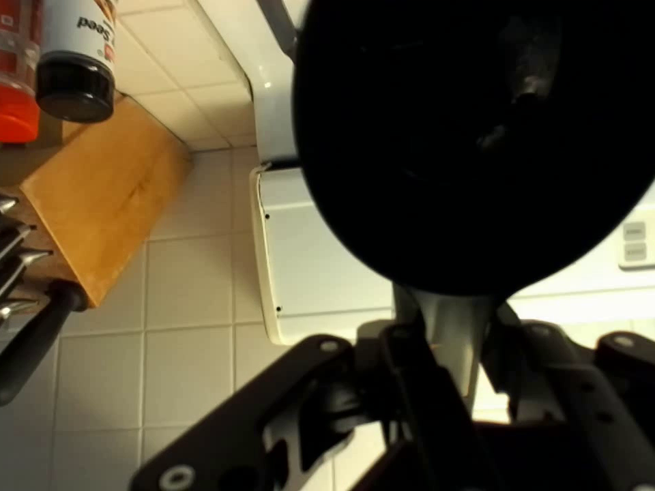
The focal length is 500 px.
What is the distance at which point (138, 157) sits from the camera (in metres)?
0.53

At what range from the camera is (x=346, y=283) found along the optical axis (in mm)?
484

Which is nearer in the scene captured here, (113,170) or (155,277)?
(113,170)

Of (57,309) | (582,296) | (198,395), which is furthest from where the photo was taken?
(198,395)

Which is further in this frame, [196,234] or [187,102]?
[196,234]

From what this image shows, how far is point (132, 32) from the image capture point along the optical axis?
1.431ft

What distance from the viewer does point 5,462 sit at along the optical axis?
2.074 feet

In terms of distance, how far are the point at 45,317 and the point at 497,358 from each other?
14.67 inches

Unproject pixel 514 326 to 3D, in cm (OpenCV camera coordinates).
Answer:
(4.9, 2.2, 13.0)

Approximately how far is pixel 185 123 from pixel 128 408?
0.35 m

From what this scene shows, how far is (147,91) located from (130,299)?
259 millimetres

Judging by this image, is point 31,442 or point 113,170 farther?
point 31,442

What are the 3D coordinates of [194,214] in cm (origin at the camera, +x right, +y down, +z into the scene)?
(-16.9, -3.9, 64.6)

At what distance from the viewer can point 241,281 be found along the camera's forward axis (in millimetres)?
617

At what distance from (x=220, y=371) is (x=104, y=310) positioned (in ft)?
0.56

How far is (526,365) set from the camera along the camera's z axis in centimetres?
11.3

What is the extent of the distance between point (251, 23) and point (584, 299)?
0.39 meters

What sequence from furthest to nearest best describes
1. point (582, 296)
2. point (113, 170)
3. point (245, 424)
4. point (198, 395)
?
point (198, 395), point (113, 170), point (582, 296), point (245, 424)

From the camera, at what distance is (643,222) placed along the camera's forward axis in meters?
0.43

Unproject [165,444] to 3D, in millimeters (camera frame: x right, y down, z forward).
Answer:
(-190, 234, 598)

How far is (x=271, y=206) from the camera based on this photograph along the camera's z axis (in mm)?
490

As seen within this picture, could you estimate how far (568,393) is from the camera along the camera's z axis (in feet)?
0.30

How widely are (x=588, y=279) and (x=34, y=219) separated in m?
0.46
